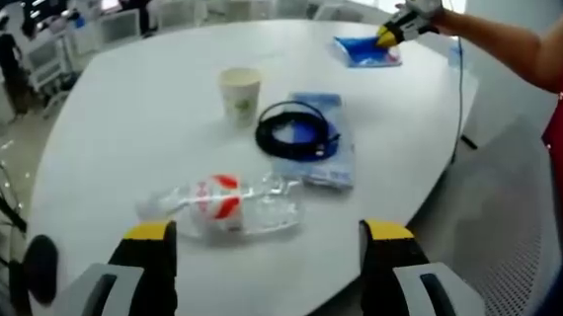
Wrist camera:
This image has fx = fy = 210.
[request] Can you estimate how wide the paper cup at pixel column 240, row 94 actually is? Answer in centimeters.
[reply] about 5.8 centimetres
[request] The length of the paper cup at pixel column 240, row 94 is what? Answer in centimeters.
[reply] about 9.5 centimetres
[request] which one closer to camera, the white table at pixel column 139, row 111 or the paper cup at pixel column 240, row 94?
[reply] the paper cup
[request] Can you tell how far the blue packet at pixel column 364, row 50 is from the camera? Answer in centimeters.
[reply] about 34.0 centimetres
